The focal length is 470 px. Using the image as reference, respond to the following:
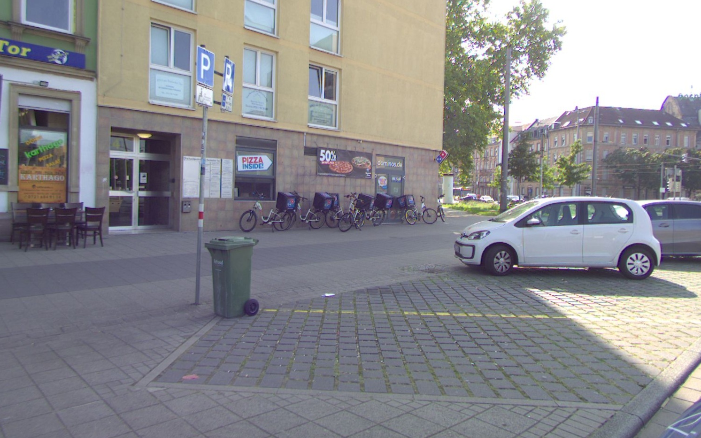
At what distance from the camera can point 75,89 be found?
1095 cm

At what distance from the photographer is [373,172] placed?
19052mm

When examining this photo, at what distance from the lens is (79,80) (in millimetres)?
11009

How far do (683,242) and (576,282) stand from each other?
497 cm

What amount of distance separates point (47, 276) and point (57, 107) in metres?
5.82

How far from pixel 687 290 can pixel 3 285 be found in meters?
10.3

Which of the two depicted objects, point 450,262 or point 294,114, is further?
point 294,114

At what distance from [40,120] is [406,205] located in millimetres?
13696

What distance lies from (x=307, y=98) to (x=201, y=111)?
4217 mm

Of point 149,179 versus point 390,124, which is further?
point 390,124

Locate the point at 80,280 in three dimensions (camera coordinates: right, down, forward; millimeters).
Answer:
(-4115, 918, 6839)

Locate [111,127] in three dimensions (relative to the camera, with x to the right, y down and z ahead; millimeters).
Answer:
(-6429, -2373, 11952)

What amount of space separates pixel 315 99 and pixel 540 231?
9.99 meters

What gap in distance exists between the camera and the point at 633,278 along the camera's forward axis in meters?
8.78

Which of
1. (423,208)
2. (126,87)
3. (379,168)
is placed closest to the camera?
(126,87)

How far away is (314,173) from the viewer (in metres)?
16.7

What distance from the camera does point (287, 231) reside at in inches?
569

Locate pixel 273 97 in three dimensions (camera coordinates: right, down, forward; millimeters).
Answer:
(-2573, -3889, 15174)

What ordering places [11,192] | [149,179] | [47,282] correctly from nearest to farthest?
[47,282] → [11,192] → [149,179]

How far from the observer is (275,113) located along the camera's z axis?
15.3 m

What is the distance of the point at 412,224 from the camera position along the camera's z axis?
1942 cm

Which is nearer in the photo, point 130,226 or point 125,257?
point 125,257

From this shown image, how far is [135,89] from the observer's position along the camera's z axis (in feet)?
38.9
